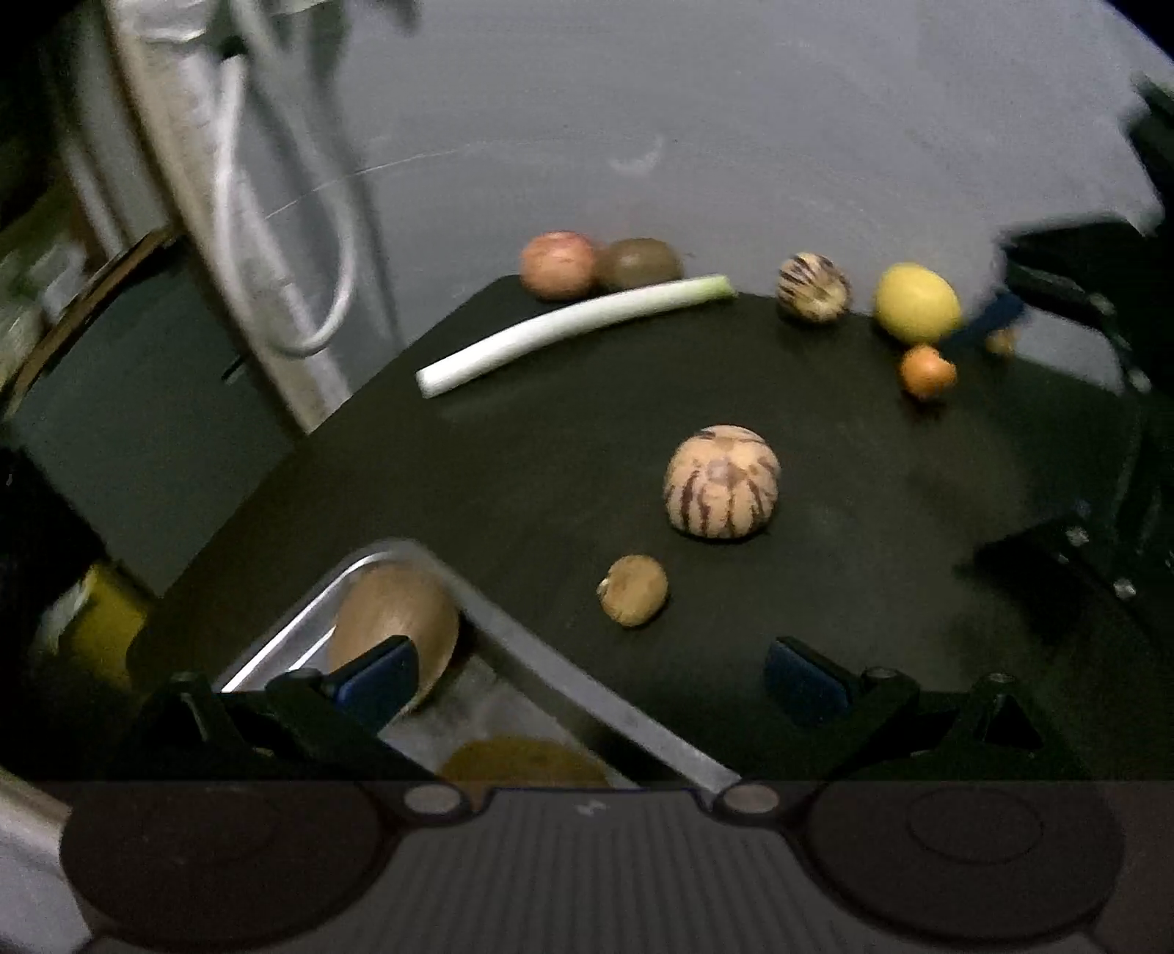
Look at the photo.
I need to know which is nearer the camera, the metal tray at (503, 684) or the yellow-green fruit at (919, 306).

The metal tray is the nearer one.

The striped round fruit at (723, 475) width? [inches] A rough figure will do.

I'd say 2 inches.

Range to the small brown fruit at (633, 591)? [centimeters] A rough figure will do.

Maybe 21 centimeters.

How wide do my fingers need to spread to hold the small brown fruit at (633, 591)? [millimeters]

Around 26 millimeters, I'd say.

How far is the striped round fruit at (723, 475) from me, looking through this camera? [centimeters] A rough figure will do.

Estimated at 22 centimeters.

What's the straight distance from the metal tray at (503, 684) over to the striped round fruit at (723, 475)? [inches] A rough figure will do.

roughly 5 inches

